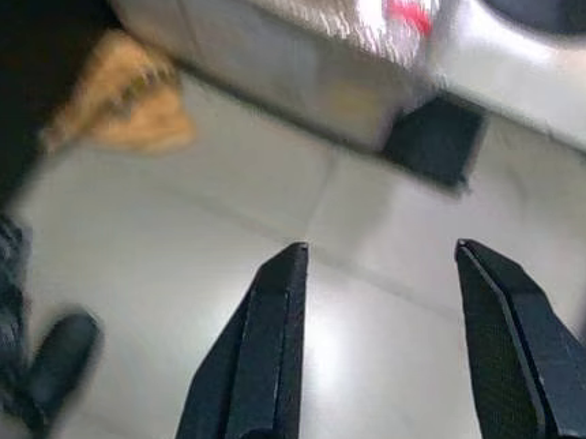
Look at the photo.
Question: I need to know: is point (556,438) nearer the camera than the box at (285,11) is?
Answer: Yes.

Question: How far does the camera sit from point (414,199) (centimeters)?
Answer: Point (414,199) sits 75.8 cm from the camera.

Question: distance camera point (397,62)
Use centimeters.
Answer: The distance from the camera to point (397,62) is 50.9 cm.

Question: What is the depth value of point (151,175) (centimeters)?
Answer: Point (151,175) has a depth from the camera of 75.0 cm.

